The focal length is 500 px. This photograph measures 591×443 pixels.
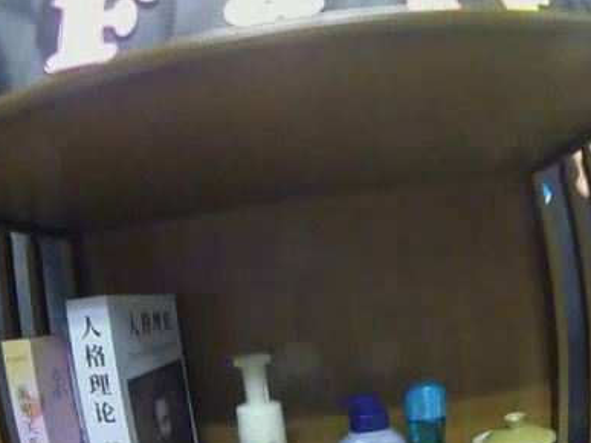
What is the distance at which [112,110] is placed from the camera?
261mm

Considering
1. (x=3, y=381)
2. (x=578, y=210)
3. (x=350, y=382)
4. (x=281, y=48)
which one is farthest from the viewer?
(x=350, y=382)

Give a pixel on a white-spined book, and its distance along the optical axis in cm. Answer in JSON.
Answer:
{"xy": [129, 428], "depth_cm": 31.4}

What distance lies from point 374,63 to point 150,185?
9.47 inches

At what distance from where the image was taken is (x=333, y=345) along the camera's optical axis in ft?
1.703

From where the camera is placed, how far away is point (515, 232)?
0.531m

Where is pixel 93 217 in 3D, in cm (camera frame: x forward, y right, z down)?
(48.7, -20.5, -1.1)

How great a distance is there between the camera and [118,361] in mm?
330

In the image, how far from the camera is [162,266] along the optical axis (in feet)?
1.804

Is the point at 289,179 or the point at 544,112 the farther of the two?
the point at 289,179

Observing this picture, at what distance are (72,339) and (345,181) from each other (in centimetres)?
30.8

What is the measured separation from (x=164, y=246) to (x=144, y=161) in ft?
0.733

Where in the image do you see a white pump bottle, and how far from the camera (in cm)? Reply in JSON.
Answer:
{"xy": [264, 442], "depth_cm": 39.9}

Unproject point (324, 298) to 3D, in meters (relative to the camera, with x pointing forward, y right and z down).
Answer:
(0.532, 0.032, 0.094)

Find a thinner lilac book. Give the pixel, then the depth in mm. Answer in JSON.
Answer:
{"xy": [51, 436], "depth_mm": 312}

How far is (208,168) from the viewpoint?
0.401m

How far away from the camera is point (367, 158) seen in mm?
428

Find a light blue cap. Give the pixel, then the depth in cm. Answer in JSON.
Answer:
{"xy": [426, 404], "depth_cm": 40.4}

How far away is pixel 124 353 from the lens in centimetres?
34.3

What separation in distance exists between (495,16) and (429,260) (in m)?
0.364

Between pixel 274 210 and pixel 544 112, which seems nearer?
pixel 544 112
